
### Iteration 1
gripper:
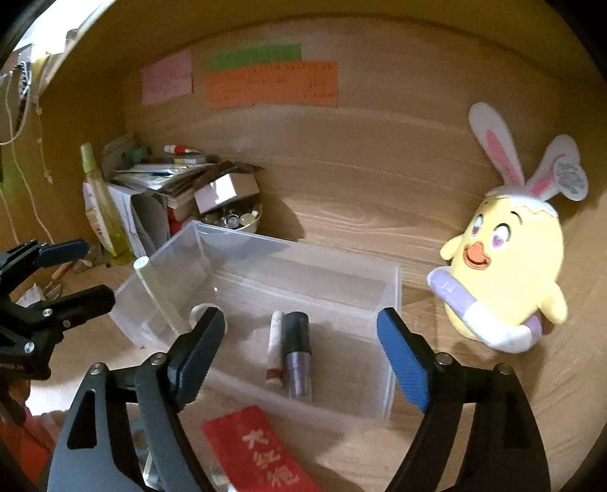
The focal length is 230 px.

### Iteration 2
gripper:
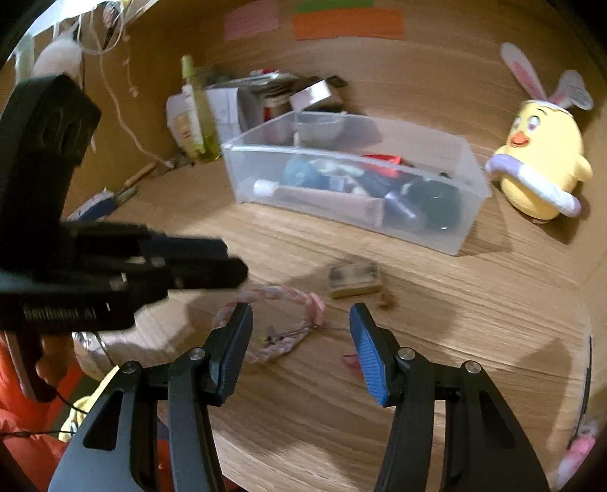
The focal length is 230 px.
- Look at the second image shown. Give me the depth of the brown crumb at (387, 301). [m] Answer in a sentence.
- It's about 0.159m away.
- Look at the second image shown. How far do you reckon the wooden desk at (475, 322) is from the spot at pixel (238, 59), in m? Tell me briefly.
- Approximately 0.620m.
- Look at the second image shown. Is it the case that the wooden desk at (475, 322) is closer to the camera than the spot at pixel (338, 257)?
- Yep.
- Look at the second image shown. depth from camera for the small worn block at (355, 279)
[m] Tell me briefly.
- Approximately 0.169m.
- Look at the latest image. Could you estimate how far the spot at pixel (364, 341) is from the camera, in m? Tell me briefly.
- Maybe 0.092m.
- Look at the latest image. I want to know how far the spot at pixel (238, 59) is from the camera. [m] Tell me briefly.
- Looks like 0.390m.
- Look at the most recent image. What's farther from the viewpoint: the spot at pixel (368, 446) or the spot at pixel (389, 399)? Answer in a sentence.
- That would be the spot at pixel (368, 446).
